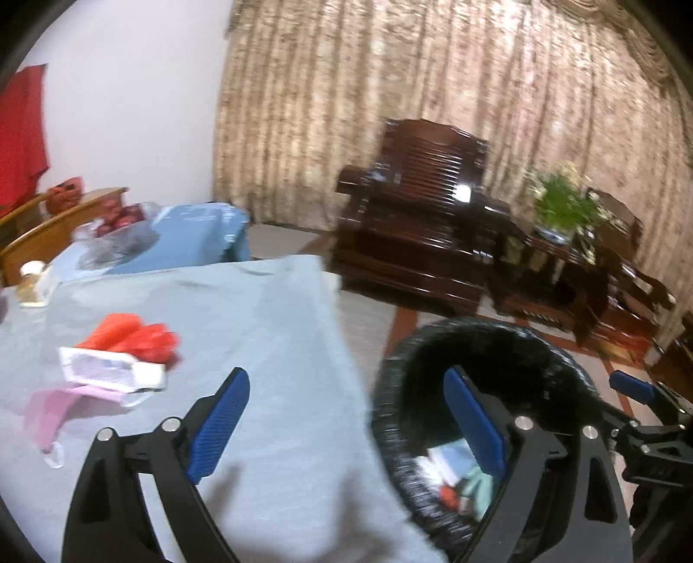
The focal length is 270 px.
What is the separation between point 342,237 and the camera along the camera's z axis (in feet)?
4.133

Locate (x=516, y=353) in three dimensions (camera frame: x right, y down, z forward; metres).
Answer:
(0.261, 0.090, 0.342)

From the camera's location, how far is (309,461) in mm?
195

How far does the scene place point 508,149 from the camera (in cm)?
136.9

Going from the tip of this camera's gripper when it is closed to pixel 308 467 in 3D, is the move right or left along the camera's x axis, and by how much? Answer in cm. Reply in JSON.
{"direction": "left", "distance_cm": 3.2}

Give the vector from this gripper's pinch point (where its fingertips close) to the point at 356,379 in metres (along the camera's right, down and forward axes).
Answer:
(0.011, 0.051, 0.129)

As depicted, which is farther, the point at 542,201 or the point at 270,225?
the point at 270,225

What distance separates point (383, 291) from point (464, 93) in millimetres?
1513

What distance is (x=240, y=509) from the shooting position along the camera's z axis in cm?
14.7

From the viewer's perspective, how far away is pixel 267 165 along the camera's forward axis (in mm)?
1961

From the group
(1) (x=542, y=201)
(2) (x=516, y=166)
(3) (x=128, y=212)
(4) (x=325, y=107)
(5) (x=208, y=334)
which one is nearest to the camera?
(5) (x=208, y=334)

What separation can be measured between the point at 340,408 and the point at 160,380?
0.637 ft

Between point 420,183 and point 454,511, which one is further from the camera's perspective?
point 420,183

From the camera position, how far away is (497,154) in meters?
1.453

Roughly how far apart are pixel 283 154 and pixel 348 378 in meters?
2.105

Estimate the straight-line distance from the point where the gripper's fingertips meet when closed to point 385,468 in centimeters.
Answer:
12.1

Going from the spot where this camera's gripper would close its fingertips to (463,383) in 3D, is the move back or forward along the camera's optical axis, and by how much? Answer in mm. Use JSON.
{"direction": "back", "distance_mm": 38}

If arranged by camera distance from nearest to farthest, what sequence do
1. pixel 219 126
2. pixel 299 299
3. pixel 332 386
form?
pixel 332 386 < pixel 299 299 < pixel 219 126

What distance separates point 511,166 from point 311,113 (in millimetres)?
1519

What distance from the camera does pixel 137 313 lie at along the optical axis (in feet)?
1.026

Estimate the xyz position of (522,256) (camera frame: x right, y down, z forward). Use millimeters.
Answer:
(944, -207, 1185)

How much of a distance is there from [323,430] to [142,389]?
20.7cm

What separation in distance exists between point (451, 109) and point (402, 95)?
0.350 m

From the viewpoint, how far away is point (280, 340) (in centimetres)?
31.5

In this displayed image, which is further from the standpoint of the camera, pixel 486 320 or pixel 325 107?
pixel 325 107

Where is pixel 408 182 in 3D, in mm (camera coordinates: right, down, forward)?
(397, -717, 1560)

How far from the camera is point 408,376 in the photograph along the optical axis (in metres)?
0.274
